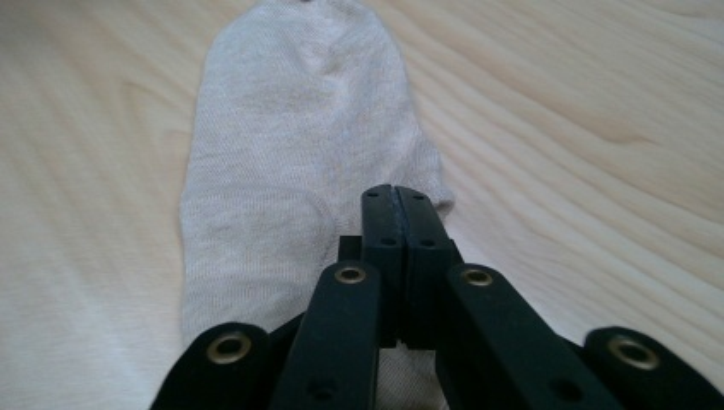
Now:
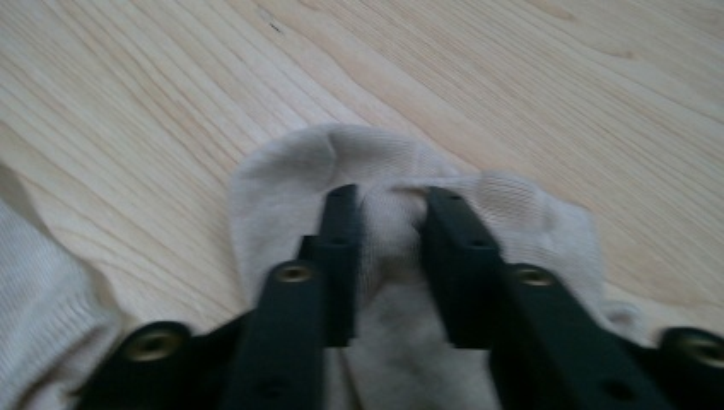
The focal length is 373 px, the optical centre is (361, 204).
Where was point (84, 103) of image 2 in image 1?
[200, 44]
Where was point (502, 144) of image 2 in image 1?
[566, 86]
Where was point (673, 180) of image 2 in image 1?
out of view
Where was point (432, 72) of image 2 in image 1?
[497, 27]
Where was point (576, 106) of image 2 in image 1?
[640, 57]
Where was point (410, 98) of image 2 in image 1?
[477, 46]
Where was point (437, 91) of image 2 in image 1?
[502, 42]
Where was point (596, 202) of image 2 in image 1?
[663, 138]
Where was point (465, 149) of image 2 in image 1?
[529, 89]
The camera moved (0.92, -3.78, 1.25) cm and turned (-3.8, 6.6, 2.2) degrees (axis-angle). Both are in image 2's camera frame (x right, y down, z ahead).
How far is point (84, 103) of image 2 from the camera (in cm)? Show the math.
In image 1: (200, 44)
Lens distortion: small
Without the rotation = (200, 44) rotated by (3.8, -6.6, -2.2) degrees = (132, 11)
Disparity in y = 11 - 103 = -92 px
Pixels from centre = 11 - 204 = -193 px
Depth = (focal length * move down - pixels from centre * move ahead) / disparity = (373 * (-3.78) - (-193) * 1.25) / (-92) = (-1409.94 - (-241.25)) / (-92) = -1168.69 / (-92) = 12.7 cm
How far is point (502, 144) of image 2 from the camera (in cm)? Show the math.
In image 1: (566, 86)
Lens distortion: small
Without the rotation = (566, 86) rotated by (3.8, -6.6, -2.2) degrees = (512, 59)
Disparity in y = 59 - 144 = -85 px
Pixels from centre = 59 - 204 = -145 px
Depth = (focal length * move down - pixels from centre * move ahead) / disparity = (373 * (-3.78) - (-145) * 1.25) / (-85) = (-1409.94 - (-181.25)) / (-85) = -1228.69 / (-85) = 14.5 cm
